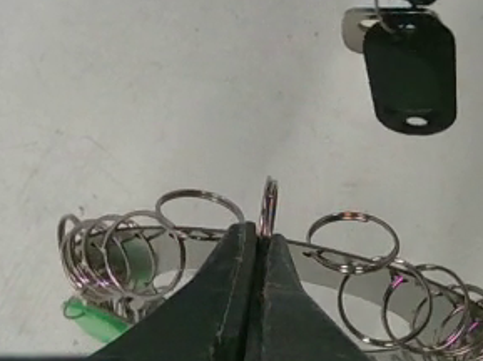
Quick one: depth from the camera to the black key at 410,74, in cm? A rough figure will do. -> 17 cm
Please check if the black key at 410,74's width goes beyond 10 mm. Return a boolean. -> True
